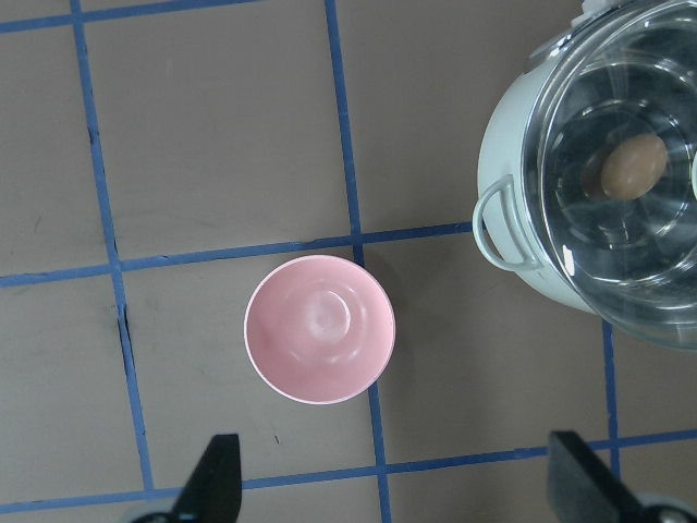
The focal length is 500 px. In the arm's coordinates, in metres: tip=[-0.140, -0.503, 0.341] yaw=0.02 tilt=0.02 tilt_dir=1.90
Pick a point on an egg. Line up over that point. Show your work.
Egg: at (635, 163)
Spot straight below the gripper: (367, 297)
Offset right in the picture ≈ 0.220 m
Offset up in the picture ≈ 0.116 m
Picture right, in the arm's axes = (cos(yaw), sin(yaw)) = (cos(0.02), sin(0.02)) = (1.000, 0.020)
Picture up, in the arm's axes = (-sin(yaw), cos(yaw)) = (-0.020, 1.000)
Move = offset right * picture right + offset up * picture up = 0.220 * (1.000, 0.020) + 0.116 * (-0.020, 1.000) = (0.218, 0.120) m
Goal = tip + move = (-0.140, -0.503) + (0.218, 0.120) = (0.078, -0.383) m
Length of the move = sqrt(0.218^2 + 0.120^2) = 0.249 m
Lined up before moving (within 0.02 m)? 0.249 >= 0.02, so no
